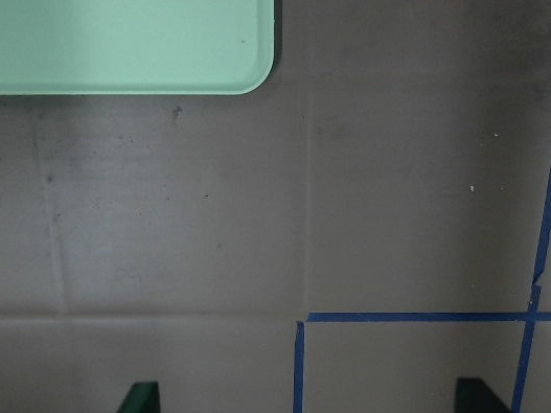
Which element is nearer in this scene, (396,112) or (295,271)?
(396,112)

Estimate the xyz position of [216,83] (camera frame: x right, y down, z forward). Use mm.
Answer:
(-52, -110, 435)

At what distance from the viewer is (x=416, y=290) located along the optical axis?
1.618 ft

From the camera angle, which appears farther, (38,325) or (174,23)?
(38,325)

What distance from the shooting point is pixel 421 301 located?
1.630 ft

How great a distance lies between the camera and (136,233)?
47.2 centimetres

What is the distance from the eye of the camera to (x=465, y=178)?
46.3cm

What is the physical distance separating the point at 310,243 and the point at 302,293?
55 millimetres

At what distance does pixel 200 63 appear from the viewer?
1.414 feet

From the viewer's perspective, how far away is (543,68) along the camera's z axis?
17.21 inches

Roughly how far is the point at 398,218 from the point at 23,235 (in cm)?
36.7

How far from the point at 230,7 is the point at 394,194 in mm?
225

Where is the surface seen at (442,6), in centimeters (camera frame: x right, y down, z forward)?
(14.4, -17.1, 42.2)

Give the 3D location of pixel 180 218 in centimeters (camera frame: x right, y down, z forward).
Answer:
(-9.2, 1.1, 46.9)

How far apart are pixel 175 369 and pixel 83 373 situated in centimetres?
9.9

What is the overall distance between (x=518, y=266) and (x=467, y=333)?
0.282ft

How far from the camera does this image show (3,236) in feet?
1.545

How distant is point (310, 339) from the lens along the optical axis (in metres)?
0.507

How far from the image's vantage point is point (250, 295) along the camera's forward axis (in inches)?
19.38

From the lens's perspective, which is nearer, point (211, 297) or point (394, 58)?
point (394, 58)

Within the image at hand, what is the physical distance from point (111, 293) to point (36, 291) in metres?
0.076
